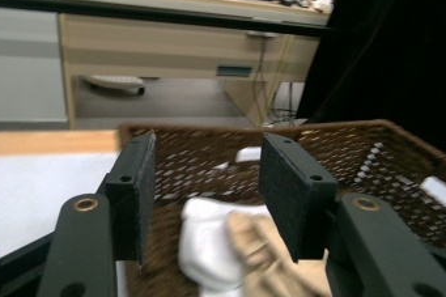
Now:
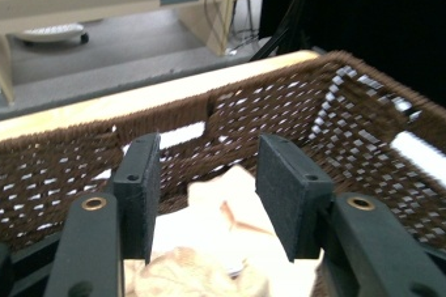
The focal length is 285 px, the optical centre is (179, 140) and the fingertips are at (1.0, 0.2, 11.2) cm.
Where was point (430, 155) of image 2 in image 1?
out of view
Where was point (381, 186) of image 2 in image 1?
[412, 218]
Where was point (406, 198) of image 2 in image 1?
[432, 227]
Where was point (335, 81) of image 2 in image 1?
[380, 139]
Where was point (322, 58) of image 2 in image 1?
[371, 122]
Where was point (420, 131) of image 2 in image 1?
[442, 176]
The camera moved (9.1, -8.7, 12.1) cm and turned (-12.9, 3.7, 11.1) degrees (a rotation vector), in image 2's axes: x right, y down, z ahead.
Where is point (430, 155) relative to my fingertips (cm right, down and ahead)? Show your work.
Match in image 1: out of view, so can't triangulate
Depth by eye: about 23.5 cm
Right of the camera: about 21.0 cm
Down from the camera: about 1.2 cm
Offset = (right, down, depth) - fingertips = (21.0, 1.2, 23.5) - (1.0, 0.2, 11.2) = (20.0, 1.0, 12.3) cm
Between the fingers? no
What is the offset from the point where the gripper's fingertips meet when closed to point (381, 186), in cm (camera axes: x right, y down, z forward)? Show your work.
Match in image 1: (412, 218)
Lens distortion: small
With the camera's turn undone = (412, 218) rotated by (12.9, -3.7, -11.1) degrees = (383, 109)
Parallax in y = 109 - 186 = -77 px
Pixels from centre = 109 - 140 = -31 px
Depth = (focal length * move down - pixels from centre * move ahead) / parallax = (285 * (-8.7) - (-31) * 12.1) / (-77) = (-2479.5 - (-375.1)) / (-77) = -2104.4 / (-77) = 27.3 cm
Right of the camera: about 19.5 cm
Down from the camera: about 4.5 cm
Offset = (right, down, depth) - fingertips = (19.5, 4.5, 27.3) - (1.0, 0.2, 11.2) = (18.5, 4.3, 16.1) cm
Between the fingers? no
